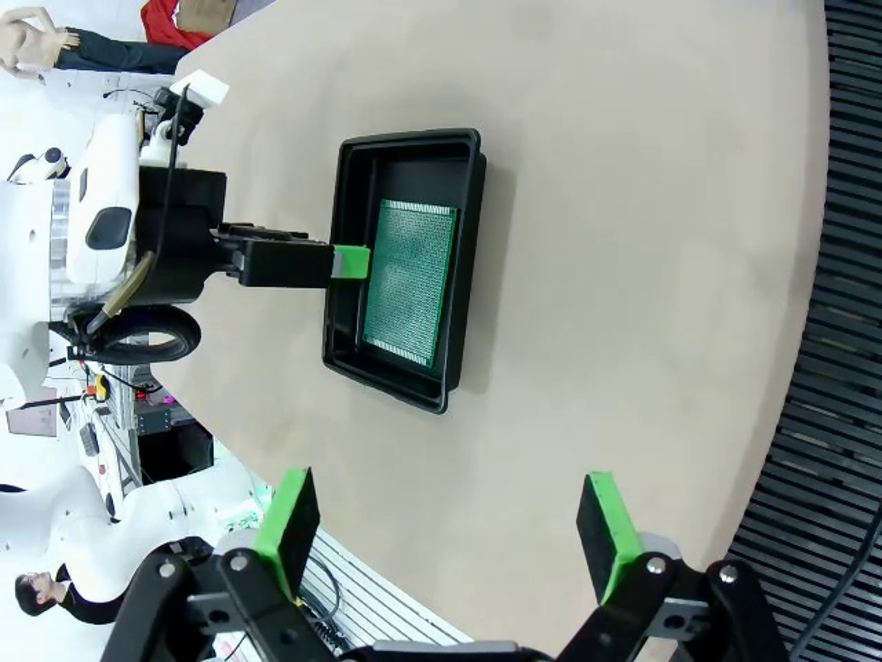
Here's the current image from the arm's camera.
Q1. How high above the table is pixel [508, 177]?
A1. Measured up from the table, pixel [508, 177] is at 0 millimetres.

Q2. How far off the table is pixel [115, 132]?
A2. Relative to the table, the height of pixel [115, 132] is 222 millimetres.

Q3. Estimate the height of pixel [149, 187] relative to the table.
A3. Pixel [149, 187] is 193 millimetres above the table.

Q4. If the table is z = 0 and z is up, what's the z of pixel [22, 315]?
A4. Relative to the table, the height of pixel [22, 315] is 272 millimetres.

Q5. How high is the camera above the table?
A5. The camera is 280 millimetres above the table.

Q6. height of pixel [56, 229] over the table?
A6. Pixel [56, 229] is 250 millimetres above the table.

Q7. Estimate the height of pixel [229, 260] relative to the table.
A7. Relative to the table, the height of pixel [229, 260] is 137 millimetres.

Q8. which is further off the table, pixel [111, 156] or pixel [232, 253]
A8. The one that's higher is pixel [111, 156].

